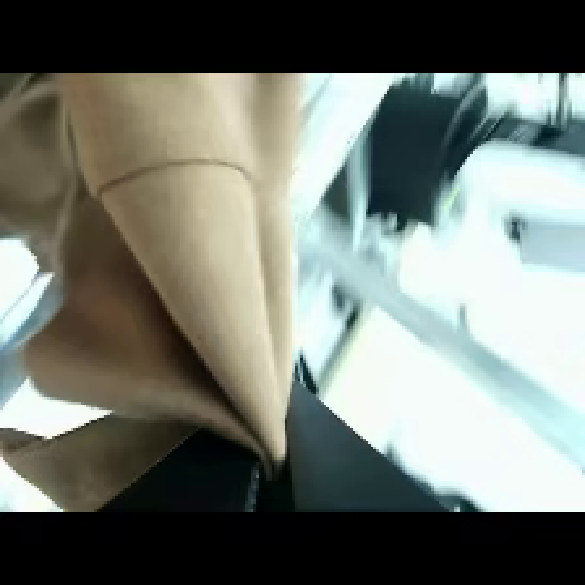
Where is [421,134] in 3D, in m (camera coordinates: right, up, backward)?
(0.132, 0.149, -0.554)

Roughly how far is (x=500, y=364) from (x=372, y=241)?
31.0 centimetres

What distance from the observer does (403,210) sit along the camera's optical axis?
2.047 ft

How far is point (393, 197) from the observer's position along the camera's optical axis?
617 millimetres

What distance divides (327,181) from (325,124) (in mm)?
50

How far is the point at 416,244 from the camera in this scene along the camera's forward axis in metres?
0.827

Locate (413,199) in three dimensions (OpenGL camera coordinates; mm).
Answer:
(136, 99, -605)

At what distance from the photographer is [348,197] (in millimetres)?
586

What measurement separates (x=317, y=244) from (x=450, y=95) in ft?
0.628

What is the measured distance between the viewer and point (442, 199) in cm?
59.5

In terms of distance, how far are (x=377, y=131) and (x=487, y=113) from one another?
96mm

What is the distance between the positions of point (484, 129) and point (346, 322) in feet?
0.861

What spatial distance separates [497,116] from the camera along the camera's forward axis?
0.565m

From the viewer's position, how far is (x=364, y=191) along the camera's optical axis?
2.013 ft

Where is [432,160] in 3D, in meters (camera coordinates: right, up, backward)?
(0.142, 0.127, -0.561)

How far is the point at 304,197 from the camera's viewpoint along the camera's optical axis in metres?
0.499

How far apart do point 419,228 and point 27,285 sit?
449mm

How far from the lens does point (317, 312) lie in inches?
24.81
